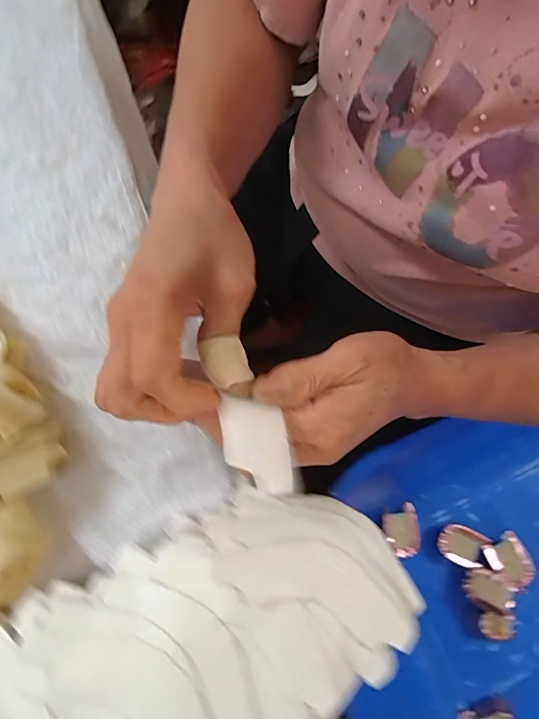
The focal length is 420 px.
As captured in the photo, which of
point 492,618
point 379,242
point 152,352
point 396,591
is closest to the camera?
point 152,352

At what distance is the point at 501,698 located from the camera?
46.2 cm

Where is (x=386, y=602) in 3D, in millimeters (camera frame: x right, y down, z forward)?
(71, 147, 253)

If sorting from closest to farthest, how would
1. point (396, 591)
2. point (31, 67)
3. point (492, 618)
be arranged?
1. point (396, 591)
2. point (31, 67)
3. point (492, 618)

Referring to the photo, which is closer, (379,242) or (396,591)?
(396,591)

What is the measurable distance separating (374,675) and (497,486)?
361 mm

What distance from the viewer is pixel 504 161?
0.20m

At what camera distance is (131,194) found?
0.33m

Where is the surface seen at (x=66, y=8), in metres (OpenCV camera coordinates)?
(-0.180, -0.311, 0.371)

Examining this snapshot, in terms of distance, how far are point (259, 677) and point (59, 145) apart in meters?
0.39

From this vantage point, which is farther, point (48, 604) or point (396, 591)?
point (396, 591)

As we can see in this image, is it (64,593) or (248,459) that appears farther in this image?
(64,593)

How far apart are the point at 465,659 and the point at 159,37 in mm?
1514

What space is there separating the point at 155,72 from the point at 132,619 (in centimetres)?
139.0

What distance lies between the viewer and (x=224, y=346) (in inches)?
7.80

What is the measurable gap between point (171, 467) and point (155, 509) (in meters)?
0.03

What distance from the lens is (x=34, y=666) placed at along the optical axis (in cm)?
21.5

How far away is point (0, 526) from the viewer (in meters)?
0.24

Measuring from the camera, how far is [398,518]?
1.632 feet

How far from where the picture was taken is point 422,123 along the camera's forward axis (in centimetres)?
23.0

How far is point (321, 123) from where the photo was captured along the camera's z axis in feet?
0.99

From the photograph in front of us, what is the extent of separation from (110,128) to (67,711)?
0.39m

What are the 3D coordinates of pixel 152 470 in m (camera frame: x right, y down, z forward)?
(-0.078, 0.074, 0.278)
